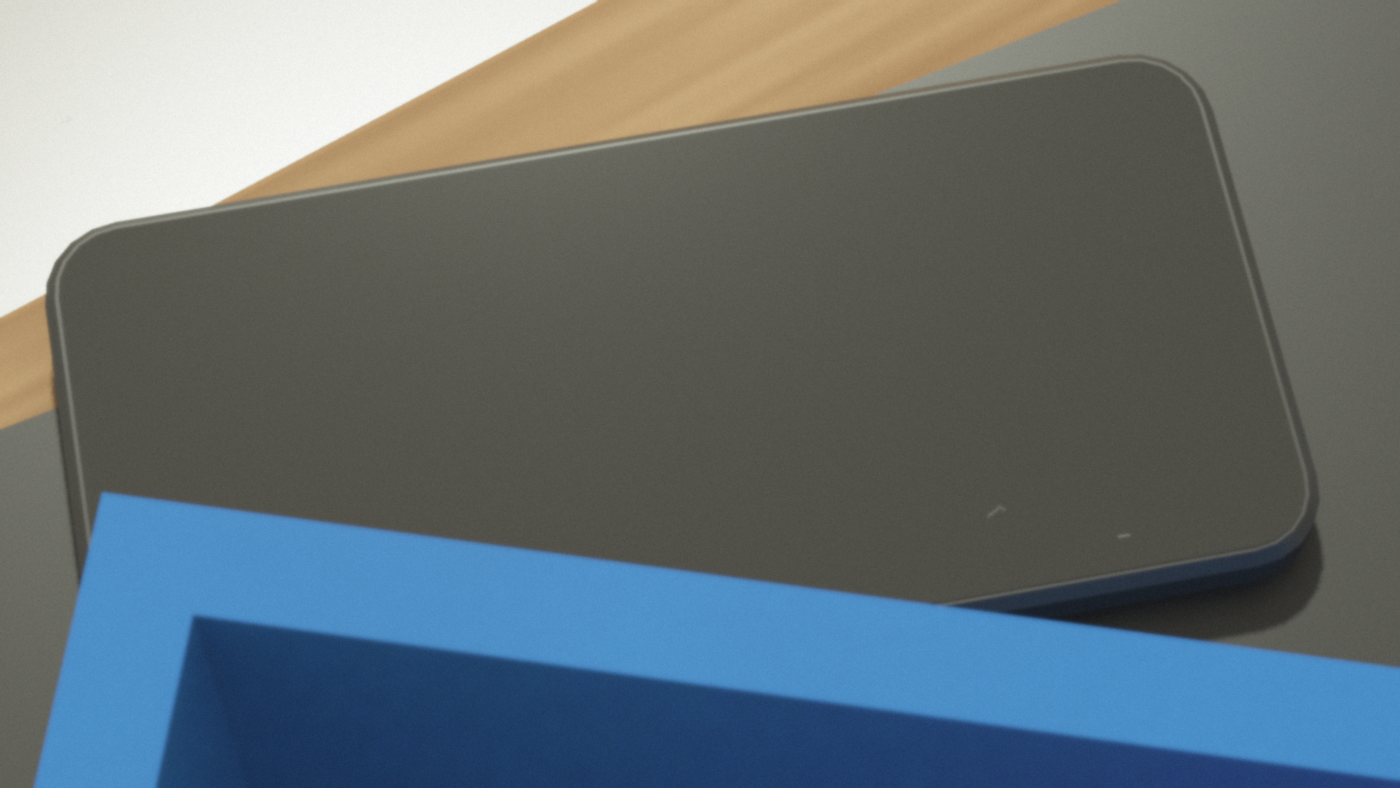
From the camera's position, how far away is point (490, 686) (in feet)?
1.130

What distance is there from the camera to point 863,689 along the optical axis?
0.336m

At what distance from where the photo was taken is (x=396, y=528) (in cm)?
46.4

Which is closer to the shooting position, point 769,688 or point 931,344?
point 769,688

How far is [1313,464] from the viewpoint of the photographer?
0.470 m

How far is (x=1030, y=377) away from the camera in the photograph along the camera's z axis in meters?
0.473

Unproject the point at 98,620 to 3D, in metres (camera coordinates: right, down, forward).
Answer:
(-0.054, 0.020, 0.338)

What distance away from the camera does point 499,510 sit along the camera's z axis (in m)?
0.465

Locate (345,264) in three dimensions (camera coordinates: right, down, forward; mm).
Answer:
(-45, -16, 479)

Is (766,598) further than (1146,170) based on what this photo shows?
No

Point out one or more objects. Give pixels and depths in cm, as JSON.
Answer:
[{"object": "phone", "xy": [735, 351], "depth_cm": 47.4}]

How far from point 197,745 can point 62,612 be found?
0.122 m

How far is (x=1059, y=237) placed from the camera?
48.1 centimetres

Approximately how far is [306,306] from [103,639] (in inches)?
5.61

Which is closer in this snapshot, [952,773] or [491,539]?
[952,773]

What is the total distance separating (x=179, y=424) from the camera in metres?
0.469

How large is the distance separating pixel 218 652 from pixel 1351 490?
0.590ft

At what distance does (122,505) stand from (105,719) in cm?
2.1
